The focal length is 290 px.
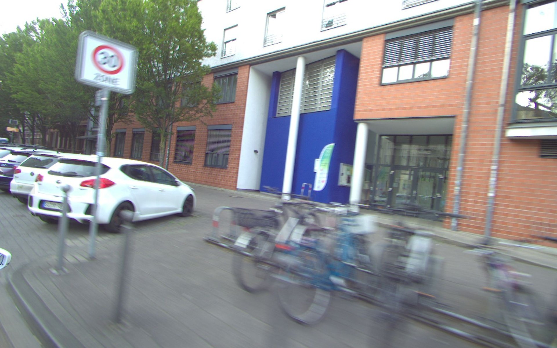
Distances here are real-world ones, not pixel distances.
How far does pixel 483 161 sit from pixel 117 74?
9.96 m

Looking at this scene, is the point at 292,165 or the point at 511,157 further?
the point at 292,165

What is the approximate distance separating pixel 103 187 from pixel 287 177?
30.8ft

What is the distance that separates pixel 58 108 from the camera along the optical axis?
74.6 ft

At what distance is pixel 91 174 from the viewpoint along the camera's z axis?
17.9 feet

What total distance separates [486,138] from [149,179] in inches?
386

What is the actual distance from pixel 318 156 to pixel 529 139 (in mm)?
7385

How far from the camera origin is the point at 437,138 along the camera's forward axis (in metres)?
13.4

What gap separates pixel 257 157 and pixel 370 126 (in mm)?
7203

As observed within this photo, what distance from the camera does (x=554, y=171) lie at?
7.87m

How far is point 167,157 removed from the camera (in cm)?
2058

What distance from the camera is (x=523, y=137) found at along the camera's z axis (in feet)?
26.7

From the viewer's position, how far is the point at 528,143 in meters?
8.26

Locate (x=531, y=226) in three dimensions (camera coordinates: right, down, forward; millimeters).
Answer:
(7129, 1207, 8115)

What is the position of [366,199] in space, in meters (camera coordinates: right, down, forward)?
(4.28, 0.86, 14.18)

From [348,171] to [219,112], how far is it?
8.69m

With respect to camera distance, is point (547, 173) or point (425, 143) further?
point (425, 143)

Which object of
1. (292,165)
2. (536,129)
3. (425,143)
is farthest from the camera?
(425,143)

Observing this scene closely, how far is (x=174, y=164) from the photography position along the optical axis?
797 inches

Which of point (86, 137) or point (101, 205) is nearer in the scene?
point (101, 205)

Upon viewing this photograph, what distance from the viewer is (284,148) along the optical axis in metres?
15.3

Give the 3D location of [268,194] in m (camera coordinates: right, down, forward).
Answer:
(-0.64, 0.66, 16.02)

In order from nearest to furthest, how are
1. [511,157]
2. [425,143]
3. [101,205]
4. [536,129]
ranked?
[101,205]
[536,129]
[511,157]
[425,143]
